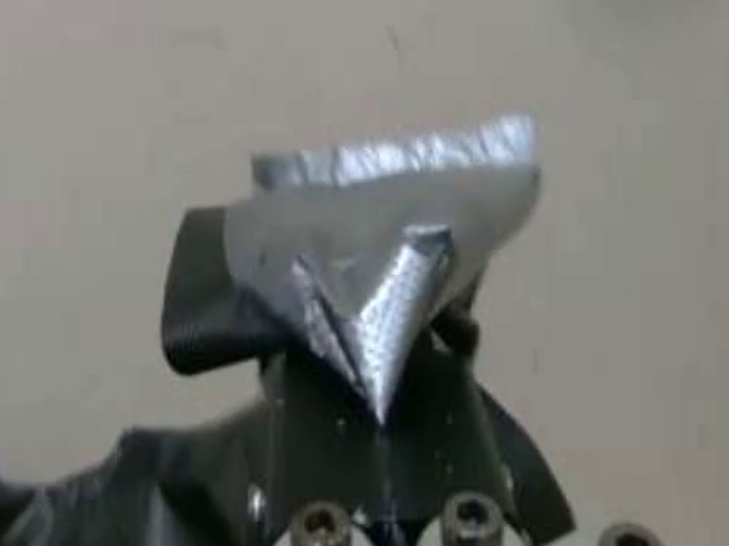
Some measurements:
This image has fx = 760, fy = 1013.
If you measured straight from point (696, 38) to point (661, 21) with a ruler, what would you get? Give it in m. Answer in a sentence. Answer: The 3D distance between point (696, 38) and point (661, 21) comes to 0.023 m.
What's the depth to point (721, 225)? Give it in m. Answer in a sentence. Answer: From where the picture was taken, point (721, 225) is about 0.495 m away.
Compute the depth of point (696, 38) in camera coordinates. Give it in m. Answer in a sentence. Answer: The estimated depth of point (696, 38) from the camera is 0.461 m.
